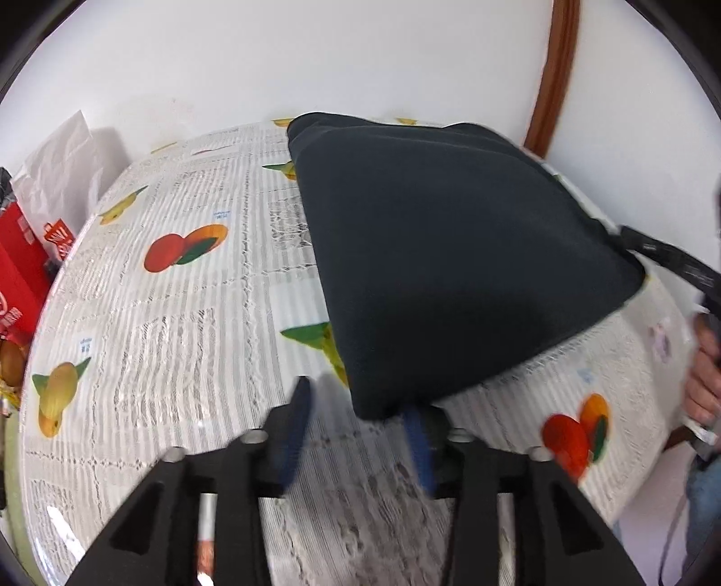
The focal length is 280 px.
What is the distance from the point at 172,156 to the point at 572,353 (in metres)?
0.571

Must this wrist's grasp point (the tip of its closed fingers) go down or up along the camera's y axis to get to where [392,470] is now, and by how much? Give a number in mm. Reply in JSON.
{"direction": "down", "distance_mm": 37}

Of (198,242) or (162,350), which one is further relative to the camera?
(198,242)

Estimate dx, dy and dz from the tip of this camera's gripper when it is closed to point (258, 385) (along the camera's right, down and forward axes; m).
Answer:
(-0.049, 0.003, 0.001)

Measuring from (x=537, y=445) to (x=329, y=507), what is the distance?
11.2 cm

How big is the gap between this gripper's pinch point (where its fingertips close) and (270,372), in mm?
44

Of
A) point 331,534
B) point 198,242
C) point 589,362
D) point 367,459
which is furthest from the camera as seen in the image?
point 198,242

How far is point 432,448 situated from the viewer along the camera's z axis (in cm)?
7.3

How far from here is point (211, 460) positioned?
0.067m

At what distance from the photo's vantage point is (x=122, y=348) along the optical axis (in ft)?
0.445

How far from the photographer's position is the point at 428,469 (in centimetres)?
6.9

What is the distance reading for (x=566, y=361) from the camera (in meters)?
0.147

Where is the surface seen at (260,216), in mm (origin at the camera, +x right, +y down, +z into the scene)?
(-82, -82, 221)

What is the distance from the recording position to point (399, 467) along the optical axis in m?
0.111

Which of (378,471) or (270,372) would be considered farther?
(270,372)

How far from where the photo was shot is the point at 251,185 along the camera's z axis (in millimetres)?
257

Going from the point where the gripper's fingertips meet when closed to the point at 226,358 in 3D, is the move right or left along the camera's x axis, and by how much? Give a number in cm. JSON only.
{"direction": "left", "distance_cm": 7.0}

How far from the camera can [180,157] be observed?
0.328 metres

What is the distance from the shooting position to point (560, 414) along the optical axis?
0.124m

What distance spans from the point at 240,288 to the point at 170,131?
1.562 ft

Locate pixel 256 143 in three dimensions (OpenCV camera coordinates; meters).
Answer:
(-0.148, -0.252, 0.342)

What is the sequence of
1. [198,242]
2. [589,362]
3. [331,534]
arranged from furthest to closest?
[198,242], [589,362], [331,534]

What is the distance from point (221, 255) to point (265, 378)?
0.110 metres

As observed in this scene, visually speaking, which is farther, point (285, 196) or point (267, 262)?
point (285, 196)

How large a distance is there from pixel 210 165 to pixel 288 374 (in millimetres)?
321

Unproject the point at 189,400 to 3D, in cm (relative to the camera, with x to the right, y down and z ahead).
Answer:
(-8.7, 4.7, 12.1)

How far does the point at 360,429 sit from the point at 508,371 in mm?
93
